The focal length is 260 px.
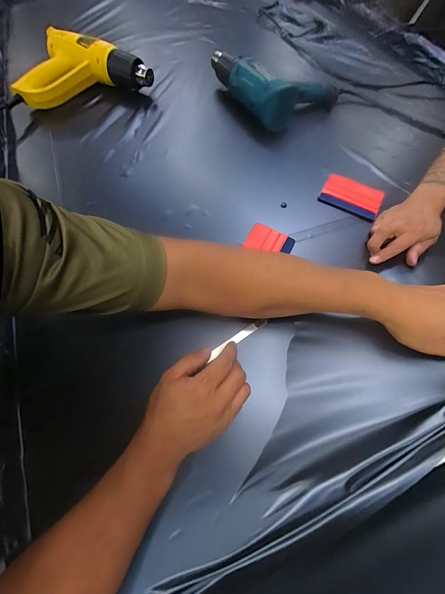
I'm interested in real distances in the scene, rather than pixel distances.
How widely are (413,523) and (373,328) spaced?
20.8 centimetres

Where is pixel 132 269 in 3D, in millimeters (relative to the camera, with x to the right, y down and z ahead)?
(-90, -27, 263)

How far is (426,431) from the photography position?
0.29 metres

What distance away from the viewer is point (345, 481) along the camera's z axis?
288 mm

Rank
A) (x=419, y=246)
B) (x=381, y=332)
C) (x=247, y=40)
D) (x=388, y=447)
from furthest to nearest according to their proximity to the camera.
(x=247, y=40), (x=419, y=246), (x=381, y=332), (x=388, y=447)

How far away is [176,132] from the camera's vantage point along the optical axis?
56.1cm

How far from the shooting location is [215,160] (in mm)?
582

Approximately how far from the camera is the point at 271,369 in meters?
0.34

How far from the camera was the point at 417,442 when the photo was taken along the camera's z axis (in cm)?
28.7

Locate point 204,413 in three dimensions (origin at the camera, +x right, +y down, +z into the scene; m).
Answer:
(-0.018, 0.115, 0.264)

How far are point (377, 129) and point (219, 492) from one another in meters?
0.72

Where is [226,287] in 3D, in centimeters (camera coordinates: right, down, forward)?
(0.4, -1.1, 30.4)

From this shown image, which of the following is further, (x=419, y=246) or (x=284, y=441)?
(x=419, y=246)

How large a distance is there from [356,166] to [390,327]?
345 mm

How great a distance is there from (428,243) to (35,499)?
2.082 ft

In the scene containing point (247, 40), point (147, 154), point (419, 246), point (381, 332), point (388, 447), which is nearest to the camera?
point (388, 447)

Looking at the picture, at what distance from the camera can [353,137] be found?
1.769 ft

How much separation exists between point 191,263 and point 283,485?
26.2cm

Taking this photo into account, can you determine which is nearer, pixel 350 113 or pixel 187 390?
pixel 187 390

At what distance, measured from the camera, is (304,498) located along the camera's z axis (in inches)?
11.23

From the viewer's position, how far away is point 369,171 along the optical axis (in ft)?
1.57

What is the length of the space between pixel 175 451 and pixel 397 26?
1282mm

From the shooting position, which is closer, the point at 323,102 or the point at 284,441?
the point at 284,441
